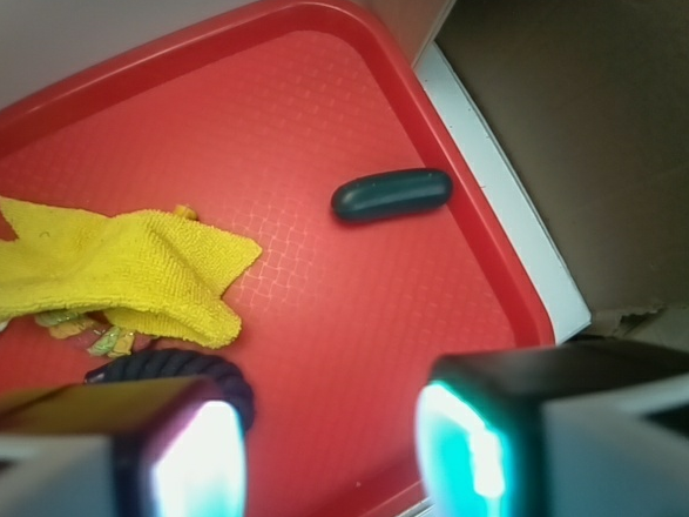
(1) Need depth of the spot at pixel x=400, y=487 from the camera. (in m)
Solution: 0.210 metres.
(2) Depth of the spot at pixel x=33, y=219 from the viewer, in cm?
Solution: The spot at pixel x=33, y=219 sits about 20.5 centimetres away.
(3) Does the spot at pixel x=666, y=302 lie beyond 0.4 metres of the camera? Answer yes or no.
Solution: No.
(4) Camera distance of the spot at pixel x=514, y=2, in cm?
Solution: Maybe 21.0 centimetres.
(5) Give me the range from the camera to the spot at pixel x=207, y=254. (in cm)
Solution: The depth is 20.5 centimetres.
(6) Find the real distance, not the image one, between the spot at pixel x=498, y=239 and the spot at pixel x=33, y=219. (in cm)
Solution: Roughly 27.2 centimetres.
